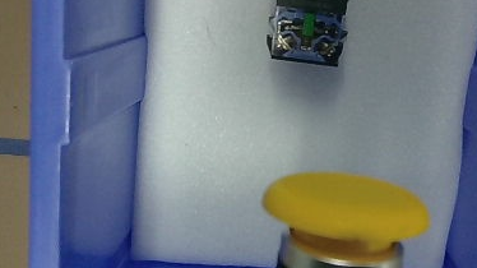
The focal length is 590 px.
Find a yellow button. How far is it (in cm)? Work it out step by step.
Location: (371, 212)
Opposite edges: (269, 186), (426, 228)
Span in the image = sqrt((426 - 269)**2 + (228 - 186)**2) = 163 px
True span ~ 4.0 cm
Depth = focal length * true span / span in the image = 590 * 4.0 / 163 = 14.5 cm
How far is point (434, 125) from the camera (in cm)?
31.3
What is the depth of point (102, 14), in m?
0.237
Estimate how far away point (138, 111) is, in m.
0.306
